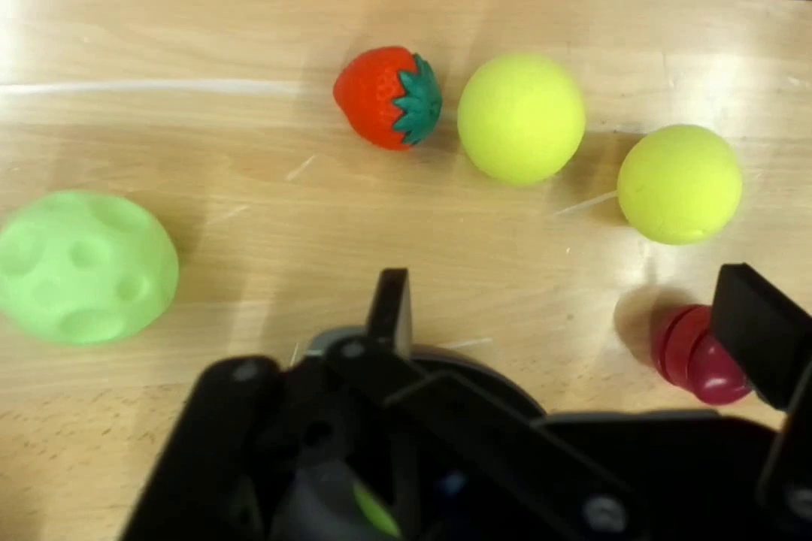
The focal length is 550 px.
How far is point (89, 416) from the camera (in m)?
0.278
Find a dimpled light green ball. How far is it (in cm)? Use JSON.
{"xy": [86, 267], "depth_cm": 20.4}
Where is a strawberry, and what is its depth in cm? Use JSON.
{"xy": [376, 96], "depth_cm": 22.9}
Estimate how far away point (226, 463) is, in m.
0.080
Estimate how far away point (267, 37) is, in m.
0.267
